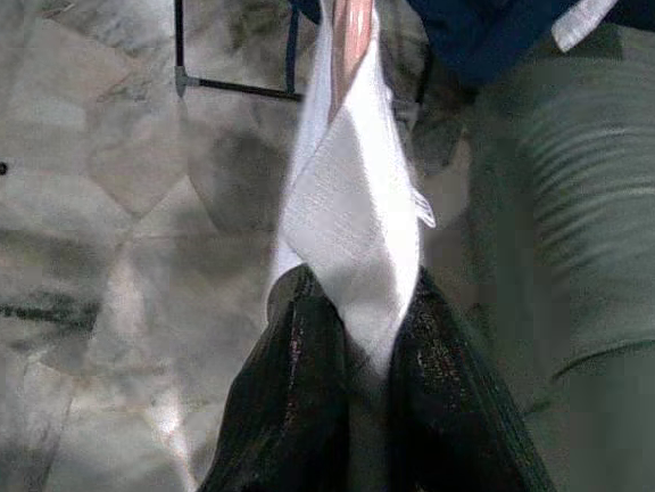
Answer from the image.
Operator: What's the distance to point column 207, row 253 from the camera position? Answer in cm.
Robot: 80.0 cm
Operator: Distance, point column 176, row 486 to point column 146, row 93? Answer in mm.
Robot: 769 mm
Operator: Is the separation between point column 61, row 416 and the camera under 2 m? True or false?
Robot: true
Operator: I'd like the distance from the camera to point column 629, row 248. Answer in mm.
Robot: 422 mm
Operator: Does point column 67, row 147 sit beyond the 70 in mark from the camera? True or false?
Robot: false
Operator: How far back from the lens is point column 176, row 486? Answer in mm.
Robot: 613 mm
